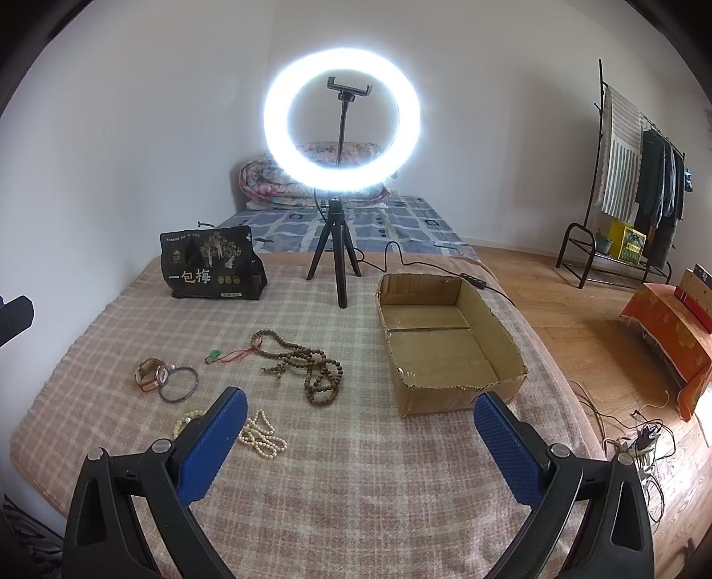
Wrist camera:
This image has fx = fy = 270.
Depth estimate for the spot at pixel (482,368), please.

It's about 14.6 inches away.

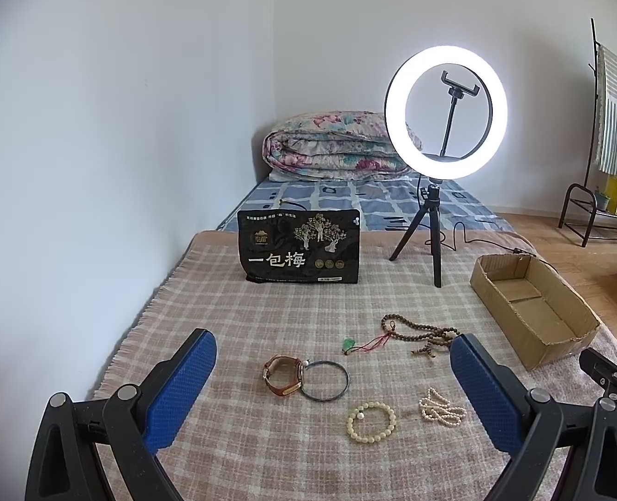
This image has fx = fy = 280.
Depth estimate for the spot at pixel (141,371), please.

It's about 14.3 inches away.

